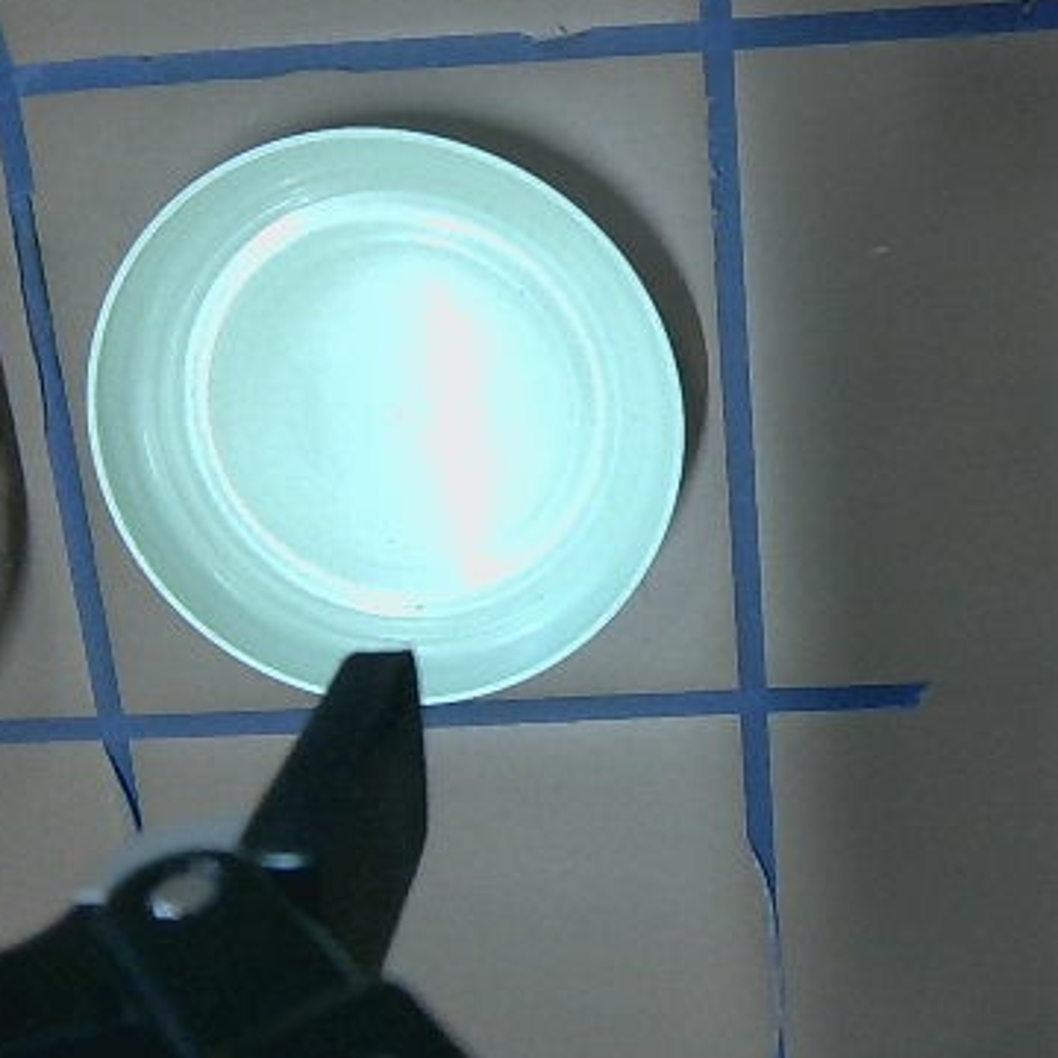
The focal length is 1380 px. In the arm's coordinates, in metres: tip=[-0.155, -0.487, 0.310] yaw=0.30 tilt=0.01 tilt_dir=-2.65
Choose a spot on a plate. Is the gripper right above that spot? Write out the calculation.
Plate: pixel (386, 392)
Spot straight below the gripper: (794, 275)
Offset right in the image ≈ -0.139 m
Offset up in the image ≈ -0.037 m
Image right, in the arm's axes = (cos(yaw), sin(yaw)) = (cos(0.30), sin(0.30)) = (0.955, 0.296)
Image up, in the arm's axes = (-sin(yaw), cos(yaw)) = (-0.296, 0.955)
Move = offset right × image right + offset up × image up = -0.139 × (0.955, 0.296) + (-0.037) × (-0.296, 0.955) = (-0.122, -0.076) m
New position = tip + move = (-0.155, -0.487) + (-0.122, -0.076) = (-0.277, -0.563) m
Length of the move = √((-0.122)² + (-0.076)²) = 0.144 m
Lined up (within 0.02 m)? 0.144 ≥ 0.02, so no
